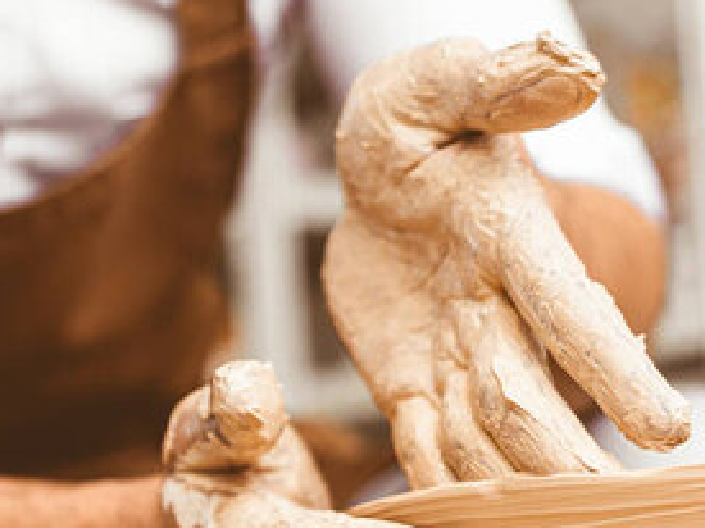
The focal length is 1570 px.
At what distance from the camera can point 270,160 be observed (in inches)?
108

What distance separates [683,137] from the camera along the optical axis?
2197 mm

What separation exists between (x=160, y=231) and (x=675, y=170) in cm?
122

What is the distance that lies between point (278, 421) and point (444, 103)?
0.45 ft

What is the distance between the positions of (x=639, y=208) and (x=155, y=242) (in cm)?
38

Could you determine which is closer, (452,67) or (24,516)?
(452,67)

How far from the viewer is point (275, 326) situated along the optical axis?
2.71m

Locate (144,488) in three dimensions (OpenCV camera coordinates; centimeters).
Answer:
(-9, 10, 67)

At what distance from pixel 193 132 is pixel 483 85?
1.89 ft

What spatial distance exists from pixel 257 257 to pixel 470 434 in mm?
2185

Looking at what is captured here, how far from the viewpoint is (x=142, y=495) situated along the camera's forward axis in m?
0.67

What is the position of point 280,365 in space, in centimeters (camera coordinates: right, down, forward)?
(-12, 17, 264)

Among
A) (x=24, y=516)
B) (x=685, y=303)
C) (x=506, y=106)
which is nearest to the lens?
(x=506, y=106)

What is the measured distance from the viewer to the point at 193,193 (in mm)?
1141

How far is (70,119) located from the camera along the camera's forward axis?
110cm

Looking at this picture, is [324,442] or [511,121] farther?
[324,442]

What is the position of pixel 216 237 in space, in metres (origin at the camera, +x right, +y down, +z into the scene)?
(-0.11, -0.02, 1.22)

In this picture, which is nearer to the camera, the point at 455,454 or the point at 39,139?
the point at 455,454

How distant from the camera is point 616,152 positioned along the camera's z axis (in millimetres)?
932

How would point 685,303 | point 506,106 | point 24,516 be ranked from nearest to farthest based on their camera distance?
point 506,106, point 24,516, point 685,303

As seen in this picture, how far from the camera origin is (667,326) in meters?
2.11

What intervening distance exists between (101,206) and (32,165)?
6 cm

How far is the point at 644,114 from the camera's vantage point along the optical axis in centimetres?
244
